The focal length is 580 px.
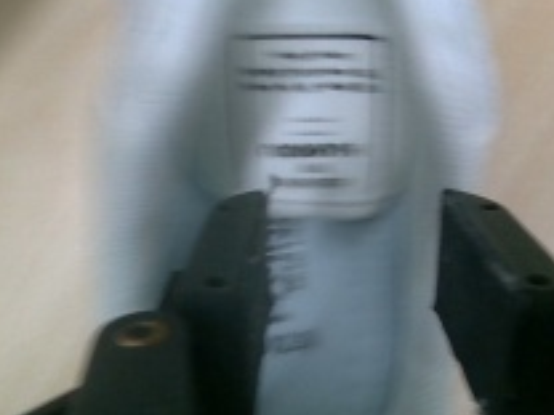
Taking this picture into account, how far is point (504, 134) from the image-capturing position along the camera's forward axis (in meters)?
0.205

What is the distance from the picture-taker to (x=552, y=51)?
0.672ft

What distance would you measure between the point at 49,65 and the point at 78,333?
0.314 ft

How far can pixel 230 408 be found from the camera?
0.247 feet

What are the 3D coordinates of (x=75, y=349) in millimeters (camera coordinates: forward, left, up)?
(206, 71, -50)

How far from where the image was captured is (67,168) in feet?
0.675

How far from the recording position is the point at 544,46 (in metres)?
0.205

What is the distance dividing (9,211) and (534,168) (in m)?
0.188

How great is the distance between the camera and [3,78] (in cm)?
20.6

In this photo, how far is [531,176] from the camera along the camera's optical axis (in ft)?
0.674

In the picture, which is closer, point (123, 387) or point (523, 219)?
point (123, 387)

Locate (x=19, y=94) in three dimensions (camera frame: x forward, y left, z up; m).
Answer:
(0.206, 0.091, 0.040)

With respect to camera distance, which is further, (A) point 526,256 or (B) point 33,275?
(B) point 33,275

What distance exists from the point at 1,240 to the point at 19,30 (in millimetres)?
75

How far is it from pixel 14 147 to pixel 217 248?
0.148 m

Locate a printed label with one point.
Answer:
[307,123]

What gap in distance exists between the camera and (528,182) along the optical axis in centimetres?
20.5
